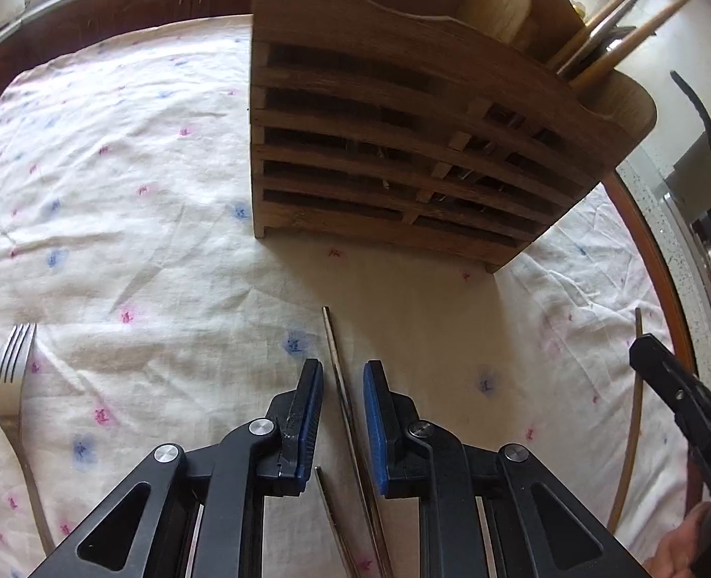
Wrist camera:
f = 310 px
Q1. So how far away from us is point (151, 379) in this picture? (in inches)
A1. Maybe 4.1 inches.

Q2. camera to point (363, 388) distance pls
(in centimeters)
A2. Estimated at 12.4 centimeters.

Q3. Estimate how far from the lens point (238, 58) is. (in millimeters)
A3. The depth is 218 millimeters.

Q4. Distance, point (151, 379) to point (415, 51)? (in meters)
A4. I'd say 0.148 meters.

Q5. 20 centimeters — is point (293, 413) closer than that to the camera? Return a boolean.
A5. true

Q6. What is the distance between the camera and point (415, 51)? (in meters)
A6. Its depth is about 0.067 meters.

